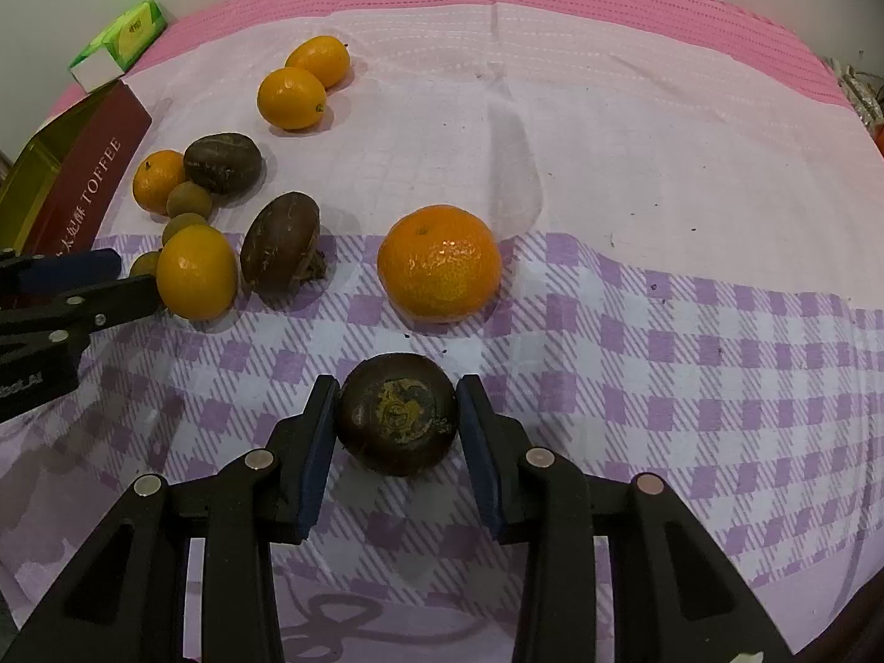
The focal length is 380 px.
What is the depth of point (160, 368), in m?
0.15
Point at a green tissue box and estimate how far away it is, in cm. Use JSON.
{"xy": [113, 51], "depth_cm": 31.4}
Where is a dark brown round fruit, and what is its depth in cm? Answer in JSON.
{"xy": [279, 255], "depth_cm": 13.0}
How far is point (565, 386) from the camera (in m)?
0.10
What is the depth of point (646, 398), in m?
0.11
